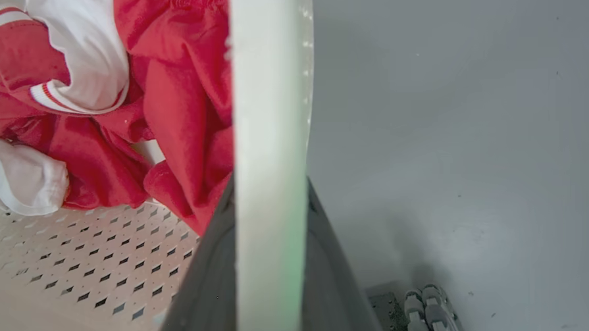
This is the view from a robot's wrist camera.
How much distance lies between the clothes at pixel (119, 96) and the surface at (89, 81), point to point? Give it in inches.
around 0.9 inches
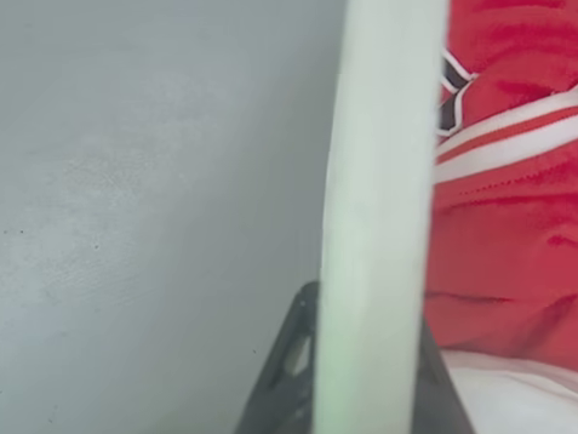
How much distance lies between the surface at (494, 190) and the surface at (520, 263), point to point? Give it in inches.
around 1.1 inches
